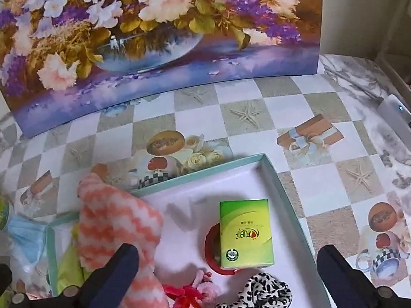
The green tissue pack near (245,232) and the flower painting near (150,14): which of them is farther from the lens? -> The flower painting
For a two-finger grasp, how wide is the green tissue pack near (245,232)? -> 4.7 cm
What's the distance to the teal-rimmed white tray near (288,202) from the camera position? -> 21.6 cm
